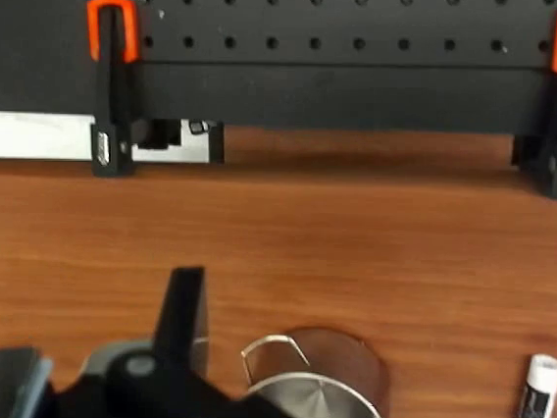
Depth estimate for the spot at pixel (130,45), please.
A. 96 centimeters
B. 44 centimeters
C. 20 centimeters
D. 9 centimeters
=> B
So how far is the spot at pixel (371,355) from the spot at pixel (324,21)?
A. 20 centimeters
B. 11 centimeters
=> A
If I drew a straight line from the spot at pixel (444,306) to the spot at pixel (256,220), how long would it be?
A. 13 centimeters
B. 20 centimeters
=> A
Distance of the spot at pixel (444,306) from the lens?
A. 14 centimeters
B. 25 centimeters
C. 8 centimeters
D. 45 centimeters
=> D
For the log: distance between the spot at pixel (130,45) and the spot at pixel (108,238)?
A. 13 centimeters
B. 7 centimeters
=> A
Could you check if the spot at pixel (228,350) is closer to the camera than 100 centimeters?
A. Yes
B. No
=> A
